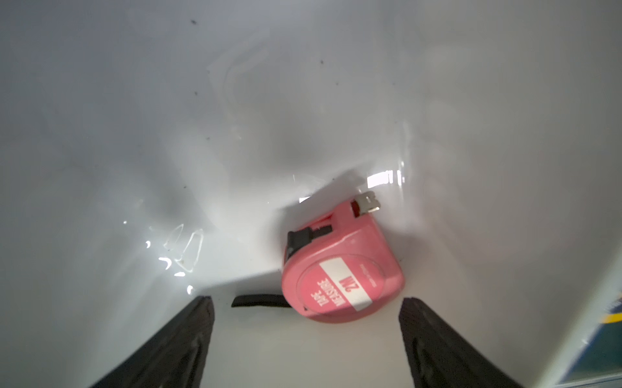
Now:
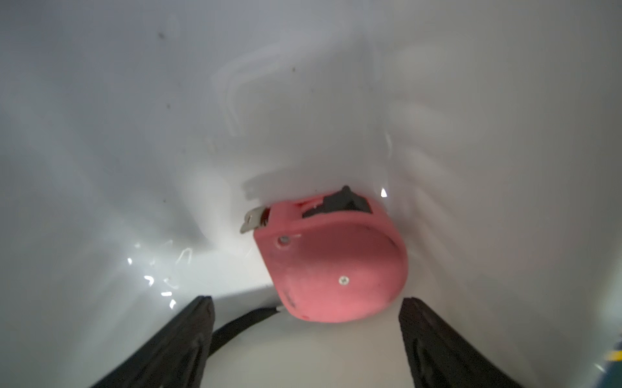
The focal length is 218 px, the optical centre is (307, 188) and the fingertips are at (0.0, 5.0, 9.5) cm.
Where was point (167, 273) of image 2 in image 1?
[180, 255]
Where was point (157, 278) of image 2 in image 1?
[173, 260]
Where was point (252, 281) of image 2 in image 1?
[258, 267]
